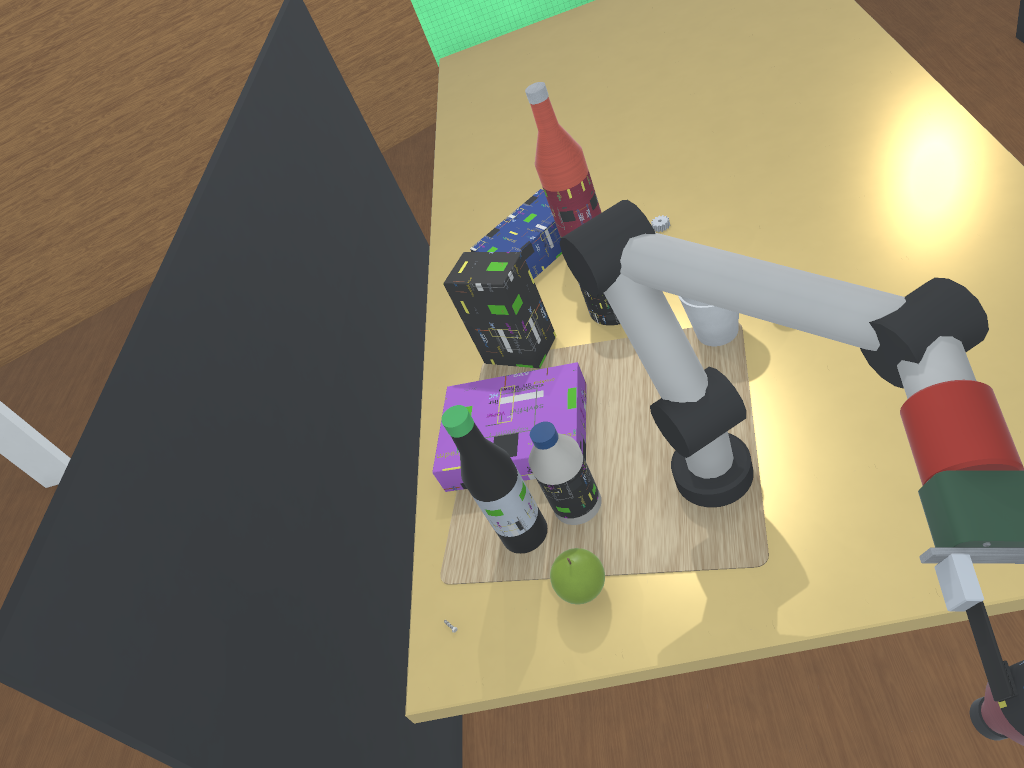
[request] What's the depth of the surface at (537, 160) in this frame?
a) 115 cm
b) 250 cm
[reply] a
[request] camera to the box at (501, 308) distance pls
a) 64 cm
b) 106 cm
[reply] b
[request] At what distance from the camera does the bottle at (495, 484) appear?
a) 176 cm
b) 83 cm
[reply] b
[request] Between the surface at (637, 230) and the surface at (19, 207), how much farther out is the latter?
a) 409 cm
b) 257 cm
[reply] b
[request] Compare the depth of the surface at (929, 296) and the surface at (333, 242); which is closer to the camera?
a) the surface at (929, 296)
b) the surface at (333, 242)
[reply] a
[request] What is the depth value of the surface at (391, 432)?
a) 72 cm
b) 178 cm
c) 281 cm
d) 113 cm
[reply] b
